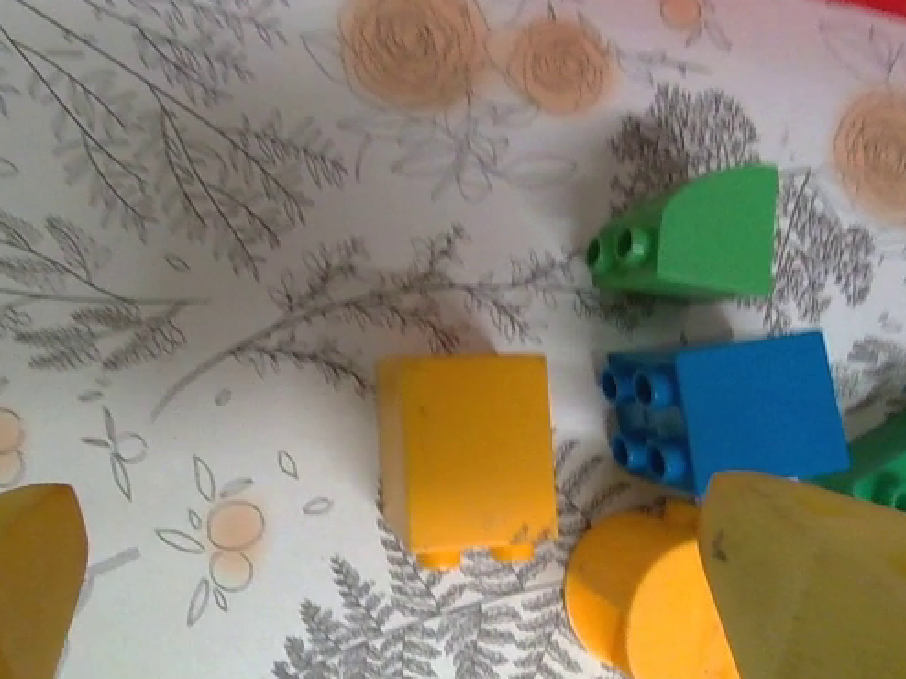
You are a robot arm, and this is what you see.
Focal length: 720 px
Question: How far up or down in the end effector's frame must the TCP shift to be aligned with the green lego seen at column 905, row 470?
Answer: down: 5.3 centimeters

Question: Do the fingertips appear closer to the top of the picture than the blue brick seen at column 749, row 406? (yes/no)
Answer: no

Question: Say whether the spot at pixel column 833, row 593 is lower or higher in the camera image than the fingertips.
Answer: lower

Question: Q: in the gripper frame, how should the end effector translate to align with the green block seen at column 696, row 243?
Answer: right: 7.0 centimeters; up: 0.4 centimeters

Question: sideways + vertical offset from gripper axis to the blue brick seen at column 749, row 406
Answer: right: 8.0 centimeters; down: 2.7 centimeters

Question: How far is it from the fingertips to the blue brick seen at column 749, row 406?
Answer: 10.2 centimeters

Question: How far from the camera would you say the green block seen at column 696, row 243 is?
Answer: 16.1 centimeters

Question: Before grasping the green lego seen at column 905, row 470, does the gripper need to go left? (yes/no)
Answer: no

